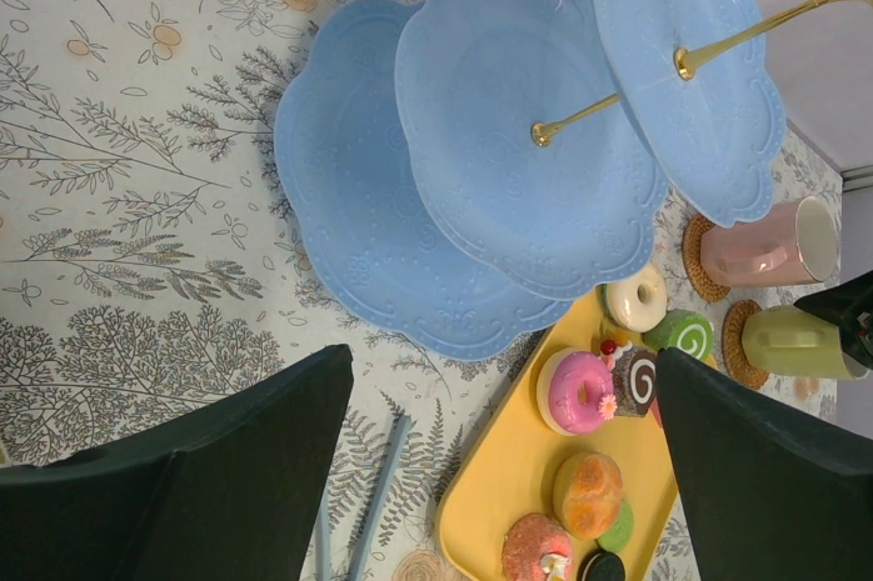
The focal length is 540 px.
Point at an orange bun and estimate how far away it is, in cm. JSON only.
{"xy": [588, 491], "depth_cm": 40.8}
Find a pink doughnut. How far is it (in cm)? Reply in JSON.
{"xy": [578, 391], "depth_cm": 41.7}
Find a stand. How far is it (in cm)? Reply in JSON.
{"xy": [467, 319], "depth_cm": 38.9}
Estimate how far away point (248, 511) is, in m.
0.09
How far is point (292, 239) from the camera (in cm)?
32.9
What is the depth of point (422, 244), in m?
0.38
